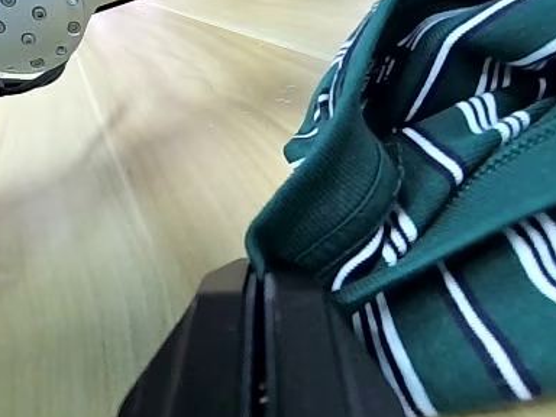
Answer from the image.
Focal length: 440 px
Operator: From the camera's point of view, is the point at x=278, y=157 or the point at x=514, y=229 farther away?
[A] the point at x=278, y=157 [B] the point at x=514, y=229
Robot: [A] the point at x=278, y=157
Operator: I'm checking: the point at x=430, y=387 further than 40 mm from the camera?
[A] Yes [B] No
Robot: [A] Yes
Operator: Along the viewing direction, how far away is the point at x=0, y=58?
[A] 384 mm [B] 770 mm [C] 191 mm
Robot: [C] 191 mm
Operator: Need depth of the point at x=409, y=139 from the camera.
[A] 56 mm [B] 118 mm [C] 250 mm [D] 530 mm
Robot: [B] 118 mm
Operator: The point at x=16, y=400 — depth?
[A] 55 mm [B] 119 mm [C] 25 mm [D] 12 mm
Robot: [B] 119 mm
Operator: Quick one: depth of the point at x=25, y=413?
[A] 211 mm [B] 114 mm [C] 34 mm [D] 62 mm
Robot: [B] 114 mm
